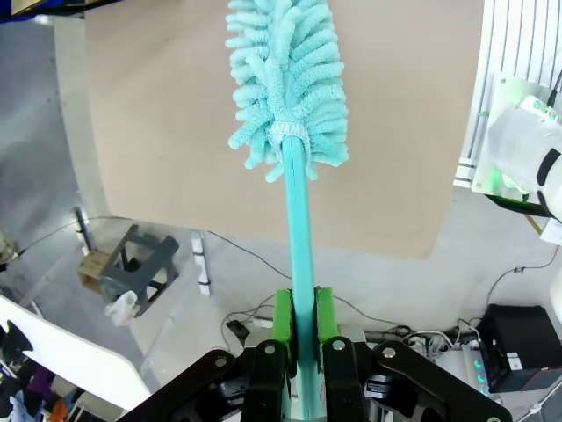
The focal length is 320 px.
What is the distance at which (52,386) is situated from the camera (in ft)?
10.23

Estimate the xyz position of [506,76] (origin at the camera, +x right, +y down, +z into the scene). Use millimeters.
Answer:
(396, -247, 430)

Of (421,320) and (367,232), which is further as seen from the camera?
(421,320)

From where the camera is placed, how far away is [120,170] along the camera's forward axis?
51.8 cm

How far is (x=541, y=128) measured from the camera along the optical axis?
0.37 metres

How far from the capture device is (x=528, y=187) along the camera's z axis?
39.8 cm

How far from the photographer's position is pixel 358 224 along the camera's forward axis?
0.49 meters

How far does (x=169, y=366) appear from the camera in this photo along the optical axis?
8.615ft

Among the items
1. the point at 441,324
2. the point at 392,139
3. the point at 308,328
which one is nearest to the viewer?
the point at 308,328

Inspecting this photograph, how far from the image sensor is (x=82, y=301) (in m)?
2.36

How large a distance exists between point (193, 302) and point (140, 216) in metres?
1.62

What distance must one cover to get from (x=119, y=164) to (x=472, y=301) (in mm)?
1783

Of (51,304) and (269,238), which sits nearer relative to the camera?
(269,238)

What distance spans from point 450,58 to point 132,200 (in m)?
0.57

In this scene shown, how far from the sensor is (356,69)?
374mm

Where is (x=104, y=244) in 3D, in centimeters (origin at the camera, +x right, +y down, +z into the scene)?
(-123.1, 19.8, 195.5)

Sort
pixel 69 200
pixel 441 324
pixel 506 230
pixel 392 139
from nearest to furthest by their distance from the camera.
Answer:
pixel 392 139 < pixel 506 230 < pixel 441 324 < pixel 69 200

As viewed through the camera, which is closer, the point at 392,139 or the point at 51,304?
the point at 392,139

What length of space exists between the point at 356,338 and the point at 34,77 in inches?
84.44

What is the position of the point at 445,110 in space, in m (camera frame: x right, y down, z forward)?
(0.219, -0.143, 0.377)

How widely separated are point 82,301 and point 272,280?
6.098 ft

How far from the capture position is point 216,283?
6.224 ft

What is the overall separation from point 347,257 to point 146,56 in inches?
52.61
